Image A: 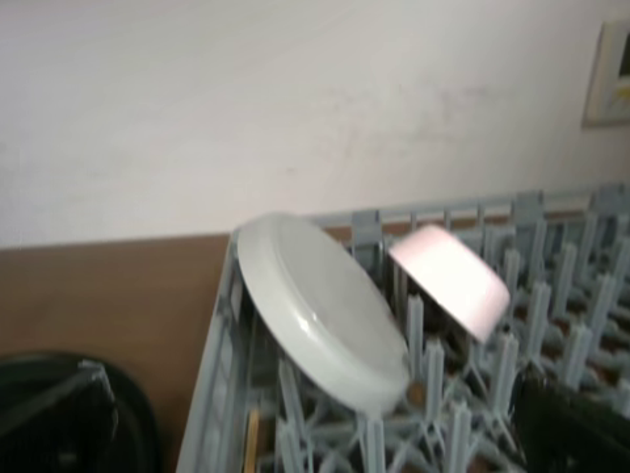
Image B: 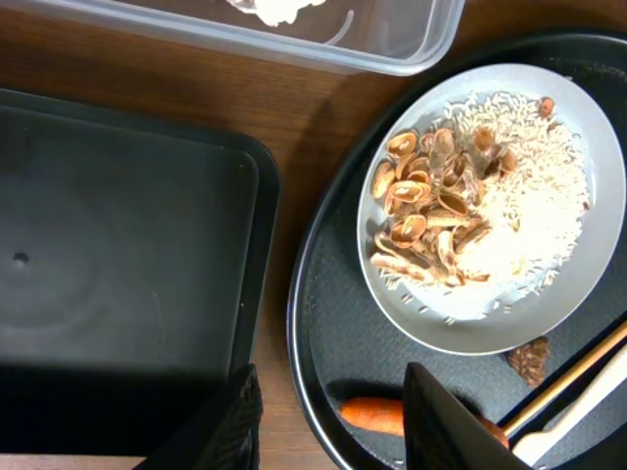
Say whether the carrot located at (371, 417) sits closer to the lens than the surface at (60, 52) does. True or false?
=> False
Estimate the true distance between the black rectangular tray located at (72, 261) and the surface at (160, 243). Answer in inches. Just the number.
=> 2.0
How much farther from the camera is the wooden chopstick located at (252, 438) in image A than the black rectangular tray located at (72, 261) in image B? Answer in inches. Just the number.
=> 3.7
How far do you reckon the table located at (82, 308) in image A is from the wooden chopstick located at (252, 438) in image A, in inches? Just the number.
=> 13.4
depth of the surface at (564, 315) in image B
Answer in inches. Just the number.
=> 11.2
